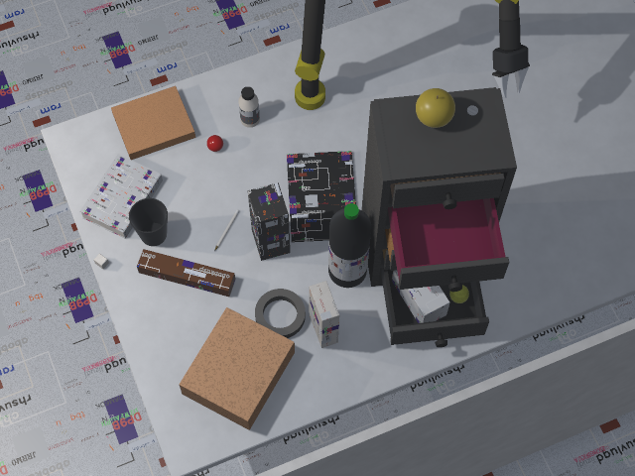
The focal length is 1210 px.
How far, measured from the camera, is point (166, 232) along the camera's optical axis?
9.027 ft

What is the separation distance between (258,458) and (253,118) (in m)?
0.980

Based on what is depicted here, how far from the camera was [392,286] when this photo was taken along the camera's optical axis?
2.713m

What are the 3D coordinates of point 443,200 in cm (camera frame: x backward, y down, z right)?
(-234.3, -7.2, 24.3)

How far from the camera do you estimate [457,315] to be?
2684mm

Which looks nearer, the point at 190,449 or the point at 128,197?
the point at 190,449

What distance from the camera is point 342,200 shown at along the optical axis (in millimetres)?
2813

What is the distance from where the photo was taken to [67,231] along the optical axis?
11.727ft

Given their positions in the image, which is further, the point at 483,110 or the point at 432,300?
the point at 432,300

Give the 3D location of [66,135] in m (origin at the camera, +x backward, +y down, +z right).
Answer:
(-2.895, -0.246, -0.600)

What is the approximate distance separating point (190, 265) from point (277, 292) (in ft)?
0.674

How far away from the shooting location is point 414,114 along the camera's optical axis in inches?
91.48

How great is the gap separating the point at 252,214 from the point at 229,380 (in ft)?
1.199

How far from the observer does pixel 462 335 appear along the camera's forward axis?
2654mm

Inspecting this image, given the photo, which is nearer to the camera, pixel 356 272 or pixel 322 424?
pixel 356 272

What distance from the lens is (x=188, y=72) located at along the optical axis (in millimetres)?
3807

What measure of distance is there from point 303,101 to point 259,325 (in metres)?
0.596
